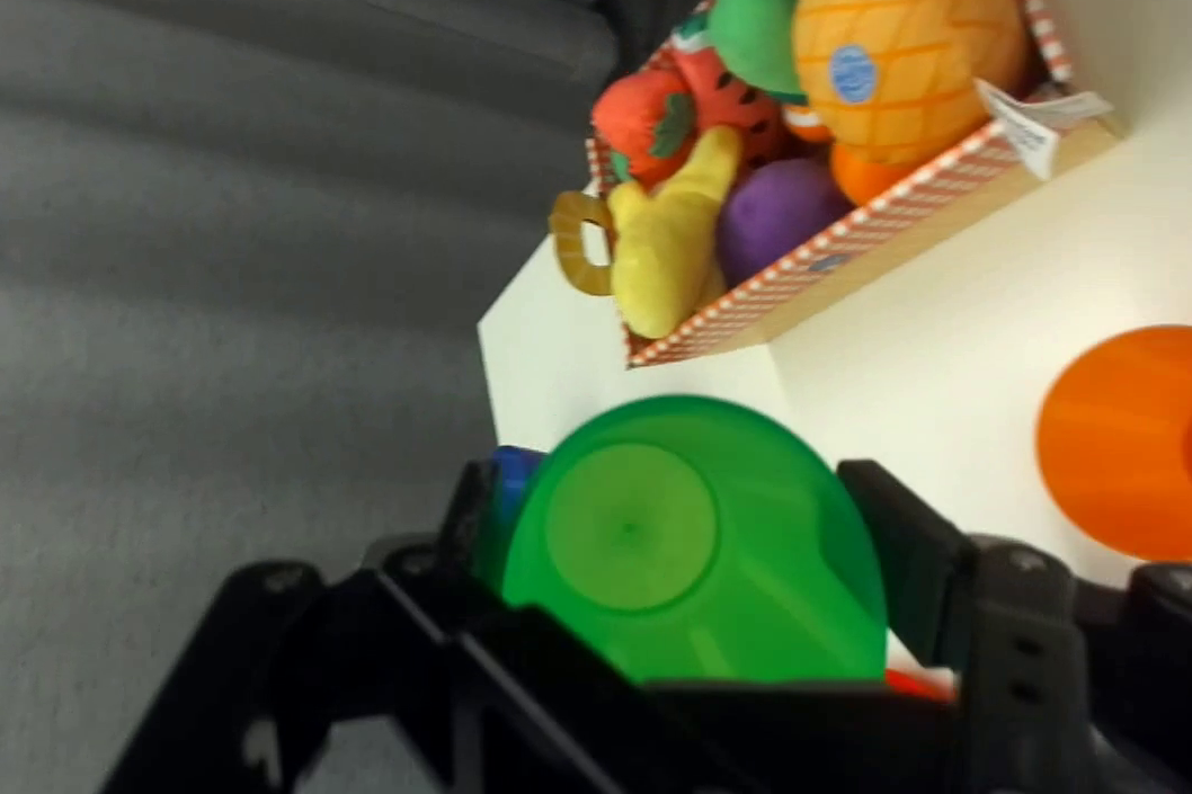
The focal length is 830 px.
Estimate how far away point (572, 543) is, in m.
0.160
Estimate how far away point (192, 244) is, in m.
1.228
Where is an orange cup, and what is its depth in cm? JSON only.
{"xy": [1130, 420], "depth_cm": 30.3}
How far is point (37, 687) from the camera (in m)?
0.905
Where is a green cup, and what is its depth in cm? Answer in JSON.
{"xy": [690, 550], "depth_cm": 15.8}
